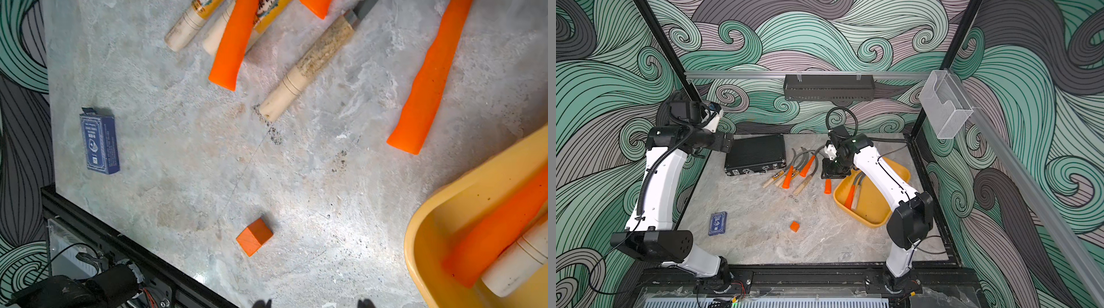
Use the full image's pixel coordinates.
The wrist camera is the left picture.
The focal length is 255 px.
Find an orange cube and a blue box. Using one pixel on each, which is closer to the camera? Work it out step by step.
Orange cube: at (255, 237), depth: about 32.0 cm
Blue box: at (100, 141), depth: about 42.1 cm
Depths: 32.0 < 42.1
Closer to the camera: orange cube
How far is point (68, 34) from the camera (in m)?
0.433
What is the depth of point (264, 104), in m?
0.283
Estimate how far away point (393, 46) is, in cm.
24.5
